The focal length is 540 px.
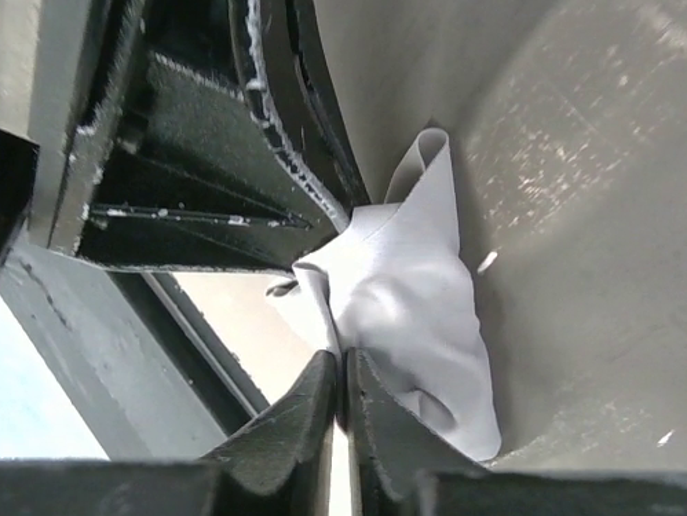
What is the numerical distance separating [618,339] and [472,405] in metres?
0.040

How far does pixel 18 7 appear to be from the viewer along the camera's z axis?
0.058 metres

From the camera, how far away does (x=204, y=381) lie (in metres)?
0.254

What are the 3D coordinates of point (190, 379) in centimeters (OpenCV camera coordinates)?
(-7.2, 5.8, 25.4)

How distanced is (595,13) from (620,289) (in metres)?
0.062

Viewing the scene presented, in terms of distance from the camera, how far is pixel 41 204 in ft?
0.333

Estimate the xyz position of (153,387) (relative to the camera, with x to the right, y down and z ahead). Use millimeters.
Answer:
(-96, 66, 271)

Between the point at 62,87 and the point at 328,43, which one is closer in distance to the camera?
the point at 62,87

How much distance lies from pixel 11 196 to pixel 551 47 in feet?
0.385

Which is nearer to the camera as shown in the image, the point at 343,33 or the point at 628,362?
the point at 628,362

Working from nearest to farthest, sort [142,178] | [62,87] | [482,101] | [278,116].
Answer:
[62,87], [278,116], [142,178], [482,101]

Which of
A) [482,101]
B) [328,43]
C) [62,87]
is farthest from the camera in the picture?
[328,43]

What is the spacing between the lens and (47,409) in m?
0.360

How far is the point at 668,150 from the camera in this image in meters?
0.113

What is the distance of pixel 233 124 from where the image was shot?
102mm

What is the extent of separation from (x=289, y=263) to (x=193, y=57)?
0.236 ft

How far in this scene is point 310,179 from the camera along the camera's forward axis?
0.107 meters

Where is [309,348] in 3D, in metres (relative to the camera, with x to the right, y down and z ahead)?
(-0.013, 0.033, 0.197)

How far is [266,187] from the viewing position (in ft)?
0.389

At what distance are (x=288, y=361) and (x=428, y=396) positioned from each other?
80 mm

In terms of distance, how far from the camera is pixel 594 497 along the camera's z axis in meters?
0.032

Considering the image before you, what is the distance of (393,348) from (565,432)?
0.180 ft

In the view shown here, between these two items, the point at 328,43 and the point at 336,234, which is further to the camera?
the point at 328,43
